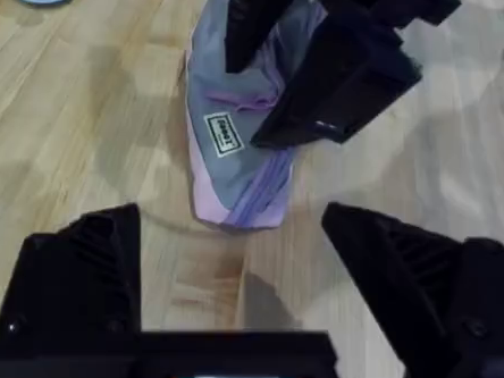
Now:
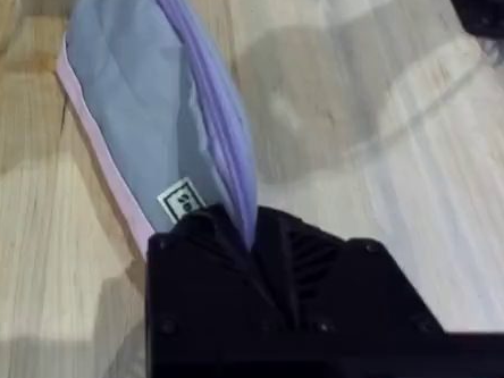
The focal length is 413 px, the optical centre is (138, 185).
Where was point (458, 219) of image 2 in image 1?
[496, 210]
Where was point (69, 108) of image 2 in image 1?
[186, 71]
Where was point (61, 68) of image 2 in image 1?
[186, 42]
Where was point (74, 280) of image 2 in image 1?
[167, 171]
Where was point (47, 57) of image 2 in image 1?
[176, 38]
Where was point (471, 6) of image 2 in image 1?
out of view
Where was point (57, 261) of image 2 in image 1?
[158, 157]
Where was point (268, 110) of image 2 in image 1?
hidden
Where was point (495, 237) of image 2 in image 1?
out of view
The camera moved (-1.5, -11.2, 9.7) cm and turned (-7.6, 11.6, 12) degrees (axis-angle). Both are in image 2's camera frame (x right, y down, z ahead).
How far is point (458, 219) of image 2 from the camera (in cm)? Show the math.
Same point in image 1: (496, 210)
Lens distortion: small
Corrected for the turn = (496, 210) rotated by (7.6, -11.6, -12) degrees = (366, 98)
Shift in y = 98 - 219 = -121 px
Pixels from centre = 98 - 185 = -87 px
Depth = (focal length · move down - pixels from centre · move ahead) / shift = (413 · (-11.2) - (-87) · 9.7) / (-121) = (-4625.6 - (-843.9)) / (-121) = -3781.7 / (-121) = 31.3 cm
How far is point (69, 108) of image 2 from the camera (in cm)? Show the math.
Same point in image 1: (186, 71)
Lens distortion: small
Corrected for the turn = (186, 71) rotated by (7.6, -11.6, -12) degrees = (71, 10)
Shift in y = 10 - 108 = -98 px
Pixels from centre = 10 - 185 = -175 px
Depth = (focal length · move down - pixels from centre · move ahead) / shift = (413 · (-11.2) - (-175) · 9.7) / (-98) = (-4625.6 - (-1697.5)) / (-98) = -2928.1 / (-98) = 29.9 cm
